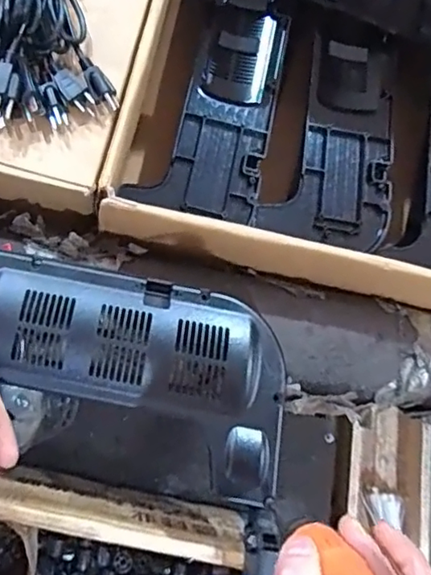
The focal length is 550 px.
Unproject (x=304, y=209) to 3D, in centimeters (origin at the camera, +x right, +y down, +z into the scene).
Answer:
(10.9, -10.8, 71.9)

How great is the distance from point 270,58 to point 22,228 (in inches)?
16.20

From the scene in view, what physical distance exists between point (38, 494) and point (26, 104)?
38.2 centimetres

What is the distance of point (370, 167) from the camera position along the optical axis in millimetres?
740

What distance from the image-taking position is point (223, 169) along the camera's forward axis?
0.694 metres

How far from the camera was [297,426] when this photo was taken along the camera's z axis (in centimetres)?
78.8

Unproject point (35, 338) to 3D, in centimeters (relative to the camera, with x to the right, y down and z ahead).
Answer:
(-16.2, 4.0, 49.1)

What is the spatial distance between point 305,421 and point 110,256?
14.48 inches

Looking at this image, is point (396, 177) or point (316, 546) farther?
point (396, 177)

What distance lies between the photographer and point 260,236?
52.5cm

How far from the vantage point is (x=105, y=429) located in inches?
29.63

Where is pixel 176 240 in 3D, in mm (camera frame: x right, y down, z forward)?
(-43, -54, 566)

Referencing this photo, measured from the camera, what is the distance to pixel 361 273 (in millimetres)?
572

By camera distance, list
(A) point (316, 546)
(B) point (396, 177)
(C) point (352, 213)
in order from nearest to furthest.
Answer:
(A) point (316, 546) < (C) point (352, 213) < (B) point (396, 177)

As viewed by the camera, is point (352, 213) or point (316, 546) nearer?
point (316, 546)

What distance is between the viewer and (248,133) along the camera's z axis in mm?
702

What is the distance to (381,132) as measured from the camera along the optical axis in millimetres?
741

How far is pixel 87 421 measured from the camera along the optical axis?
2.442ft

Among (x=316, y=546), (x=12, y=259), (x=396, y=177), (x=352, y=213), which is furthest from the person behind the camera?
(x=396, y=177)

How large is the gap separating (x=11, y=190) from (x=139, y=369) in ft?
0.753

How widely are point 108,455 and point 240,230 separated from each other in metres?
0.392

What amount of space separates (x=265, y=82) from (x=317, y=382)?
0.382 meters
